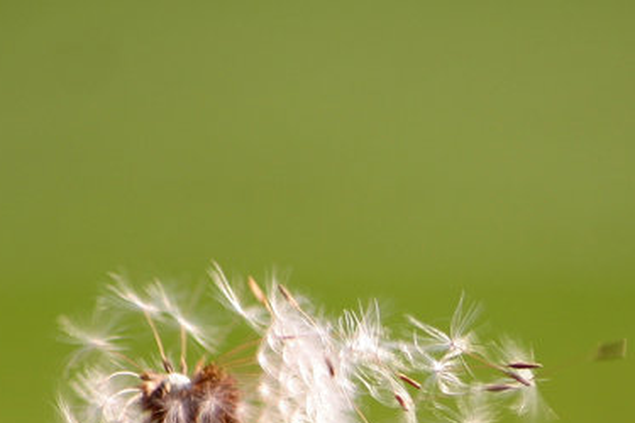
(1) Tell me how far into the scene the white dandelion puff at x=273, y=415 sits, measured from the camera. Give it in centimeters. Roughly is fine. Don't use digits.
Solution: twenty-eight centimetres
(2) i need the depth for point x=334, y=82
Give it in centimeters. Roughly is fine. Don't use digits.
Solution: thirty-eight centimetres
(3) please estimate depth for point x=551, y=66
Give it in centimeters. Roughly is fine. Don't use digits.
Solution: thirty-eight centimetres
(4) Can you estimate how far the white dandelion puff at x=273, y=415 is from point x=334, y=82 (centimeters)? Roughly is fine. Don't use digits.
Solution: twelve centimetres
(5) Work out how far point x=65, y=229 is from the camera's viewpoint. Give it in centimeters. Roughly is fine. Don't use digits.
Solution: thirty-eight centimetres
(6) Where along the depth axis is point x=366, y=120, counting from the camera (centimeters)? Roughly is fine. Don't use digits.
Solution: thirty-eight centimetres
